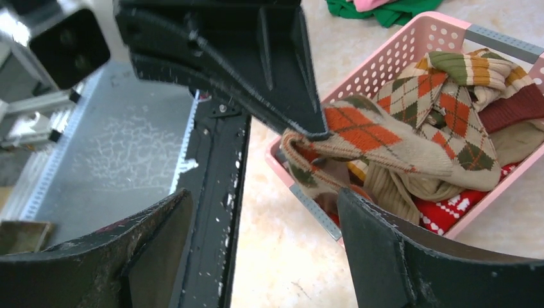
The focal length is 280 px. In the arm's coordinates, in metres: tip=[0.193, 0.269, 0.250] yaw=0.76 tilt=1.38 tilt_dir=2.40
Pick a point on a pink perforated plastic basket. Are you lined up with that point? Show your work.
Pink perforated plastic basket: at (391, 54)
Spot straight below the gripper: (329, 259)
Gap right in the image: about 0.120 m
Gap up in the image: about 0.249 m
Image right, in the arm's axes = (cos(yaw), sin(yaw)) = (cos(0.76), sin(0.76)) = (0.725, 0.689)
Image up, in the arm's axes = (-sin(yaw), cos(yaw)) = (-0.689, 0.725)
Move = gap right * image right + gap up * image up = 0.120 * (0.725, 0.689) + 0.249 * (-0.689, 0.725) = (-0.085, 0.263) m
Target = tip + move = (0.193, 0.269) + (-0.085, 0.263) = (0.108, 0.532) m
Distance to move = sqrt((-0.085)^2 + 0.263^2) = 0.276 m
Lined up (within 0.02 m)? 0.276 >= 0.02, so no
